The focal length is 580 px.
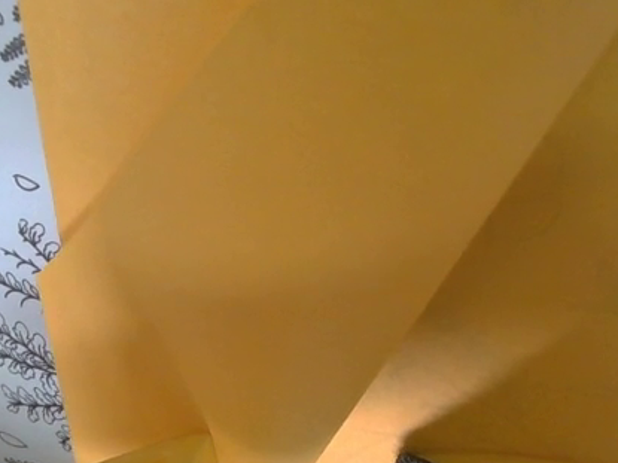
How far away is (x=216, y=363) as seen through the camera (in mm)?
83

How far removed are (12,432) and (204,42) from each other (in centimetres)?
9.7

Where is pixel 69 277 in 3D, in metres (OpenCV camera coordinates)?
(-0.035, 0.007, 0.085)

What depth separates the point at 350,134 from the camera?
0.210ft

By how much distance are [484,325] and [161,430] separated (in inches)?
2.14

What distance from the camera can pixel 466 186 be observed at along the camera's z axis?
0.208 feet

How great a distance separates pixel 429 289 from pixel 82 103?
4.9 centimetres

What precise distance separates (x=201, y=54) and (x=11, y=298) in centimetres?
6.1

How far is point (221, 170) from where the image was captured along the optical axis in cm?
7.0

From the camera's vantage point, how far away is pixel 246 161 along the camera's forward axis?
6.8 cm

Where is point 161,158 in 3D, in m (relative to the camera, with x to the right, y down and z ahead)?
(-0.018, -0.009, 0.072)

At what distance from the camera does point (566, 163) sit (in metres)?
0.060

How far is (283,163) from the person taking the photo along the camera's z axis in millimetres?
67

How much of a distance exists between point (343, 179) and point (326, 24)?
0.017 m

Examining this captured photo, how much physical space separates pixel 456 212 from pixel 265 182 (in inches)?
0.88

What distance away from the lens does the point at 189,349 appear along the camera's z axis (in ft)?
0.273

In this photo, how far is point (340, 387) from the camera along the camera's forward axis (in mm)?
81

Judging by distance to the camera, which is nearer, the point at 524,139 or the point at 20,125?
the point at 524,139

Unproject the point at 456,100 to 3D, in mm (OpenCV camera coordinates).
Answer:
(15, -14, 60)
